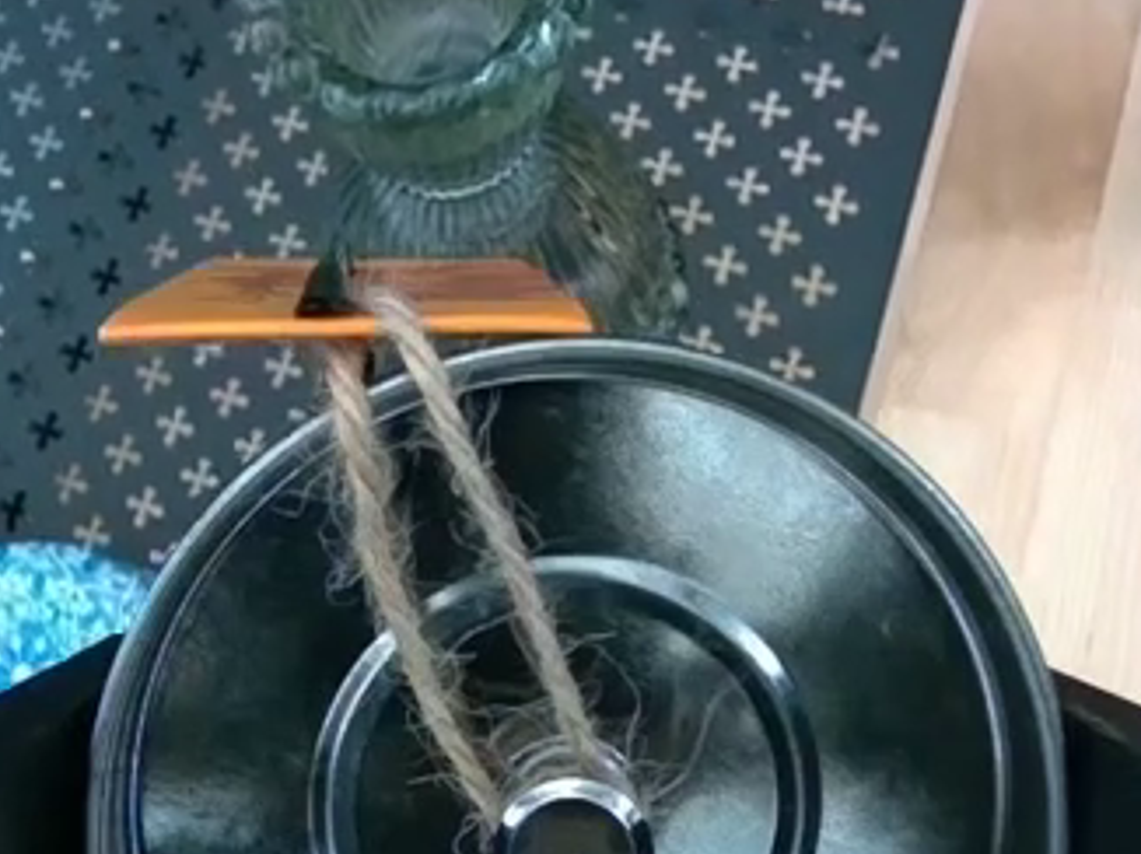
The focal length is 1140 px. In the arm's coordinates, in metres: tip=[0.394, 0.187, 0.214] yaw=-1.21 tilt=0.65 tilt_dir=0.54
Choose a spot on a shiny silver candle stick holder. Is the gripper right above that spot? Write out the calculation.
Shiny silver candle stick holder: at (575, 764)
Going straight down, the gripper lands at: (545, 688)
Offset right in the image ~ 0.003 m
Offset up in the image ~ -0.009 m
Image right, in the arm's axes = (cos(yaw), sin(yaw)) = (cos(-1.21), sin(-1.21)) = (0.353, -0.936)
Image up, in the arm's axes = (-sin(yaw), cos(yaw)) = (0.936, 0.353)
Move = offset right * image right + offset up * image up = 0.003 * (0.353, -0.936) + (-0.009) * (0.936, 0.353) = (-0.007, -0.006) m
New position = tip + move = (0.394, 0.187) + (-0.007, -0.006) = (0.387, 0.181) m
Distance to move = sqrt((-0.007)**2 + (-0.006)**2) = 0.009 m
Lined up (within 0.02 m)? 0.009 < 0.02, so yes
